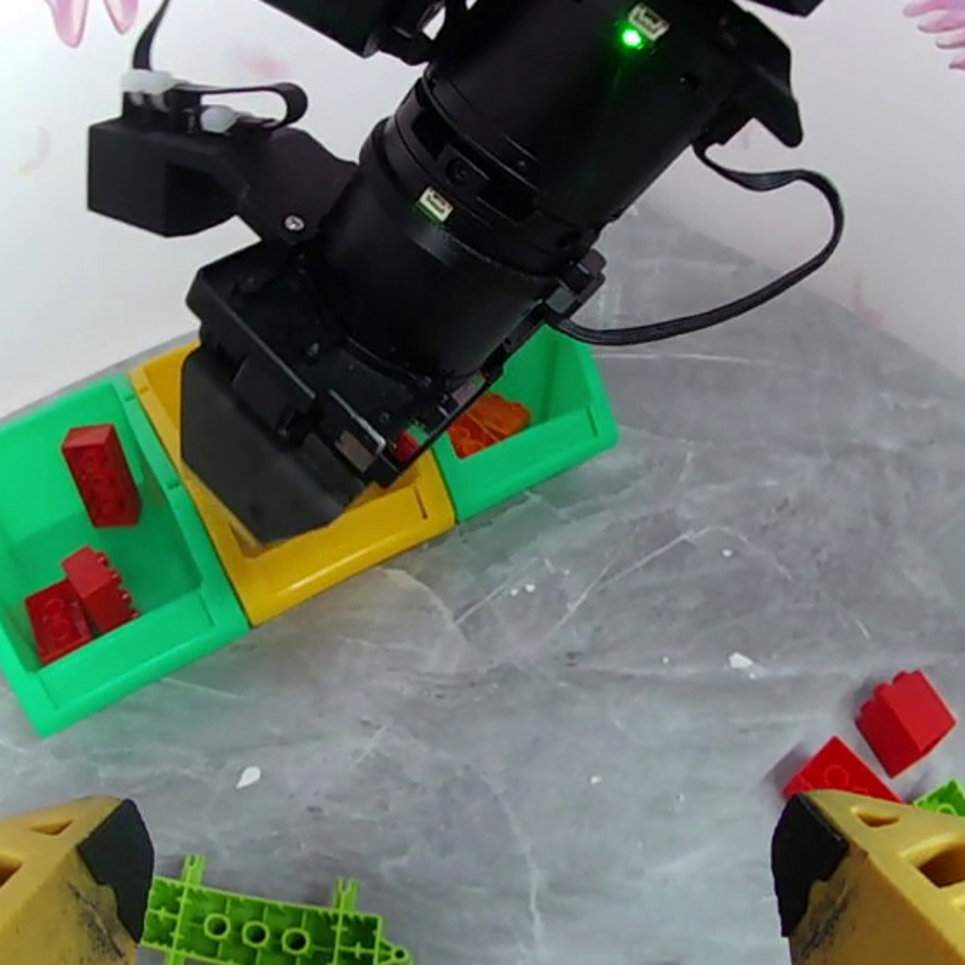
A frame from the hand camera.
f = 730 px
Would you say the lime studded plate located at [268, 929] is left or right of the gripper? left
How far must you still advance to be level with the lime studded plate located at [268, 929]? 7.1 cm
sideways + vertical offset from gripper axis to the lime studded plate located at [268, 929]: 7.8 cm to the left, then 17.3 cm down
